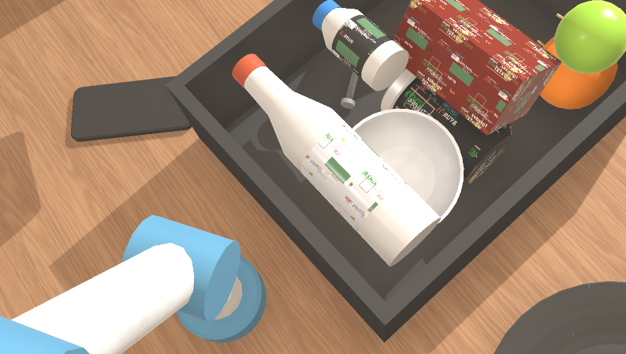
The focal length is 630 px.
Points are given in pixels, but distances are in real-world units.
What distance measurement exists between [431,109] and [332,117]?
111mm

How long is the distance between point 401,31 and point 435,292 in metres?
0.25

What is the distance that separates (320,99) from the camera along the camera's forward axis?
0.71m

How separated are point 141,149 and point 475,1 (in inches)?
15.33

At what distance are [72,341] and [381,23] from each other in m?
0.52

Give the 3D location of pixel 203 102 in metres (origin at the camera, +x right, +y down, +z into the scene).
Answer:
(-0.110, -0.076, 0.638)

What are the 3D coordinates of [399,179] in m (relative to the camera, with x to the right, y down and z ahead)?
(0.073, 0.002, 0.535)

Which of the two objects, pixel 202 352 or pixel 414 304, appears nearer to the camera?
pixel 414 304

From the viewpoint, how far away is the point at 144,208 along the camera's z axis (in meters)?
0.68

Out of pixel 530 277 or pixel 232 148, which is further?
pixel 530 277

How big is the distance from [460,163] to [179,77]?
0.27 m

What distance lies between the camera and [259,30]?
2.019 ft

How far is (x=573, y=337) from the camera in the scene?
0.58 metres

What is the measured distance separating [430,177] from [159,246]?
0.27 m

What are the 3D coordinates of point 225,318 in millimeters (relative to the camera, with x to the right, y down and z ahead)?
(-82, 134, 597)

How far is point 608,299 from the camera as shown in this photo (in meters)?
0.58

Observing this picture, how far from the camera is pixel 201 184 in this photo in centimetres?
68.8

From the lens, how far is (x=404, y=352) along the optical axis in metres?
0.60

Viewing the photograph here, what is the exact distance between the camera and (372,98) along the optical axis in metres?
0.70

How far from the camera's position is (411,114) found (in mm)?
588
